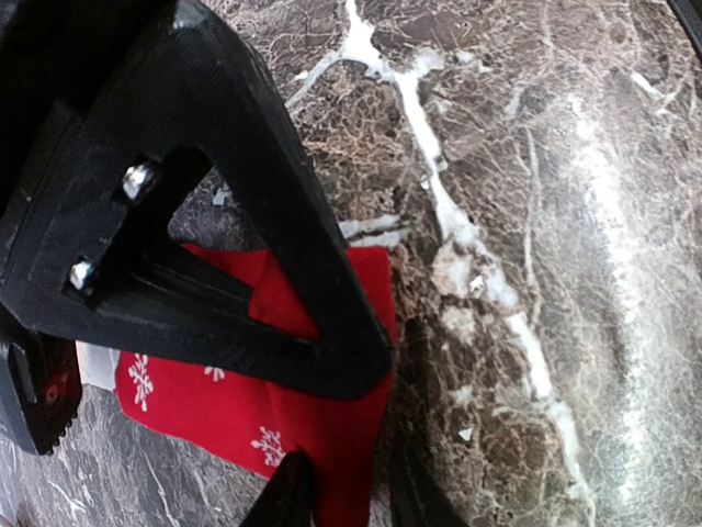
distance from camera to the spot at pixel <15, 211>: 2 in
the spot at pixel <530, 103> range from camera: 4 in
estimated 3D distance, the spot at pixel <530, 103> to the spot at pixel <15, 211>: 5 in
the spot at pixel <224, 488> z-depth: 5 in
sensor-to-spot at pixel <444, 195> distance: 4 in
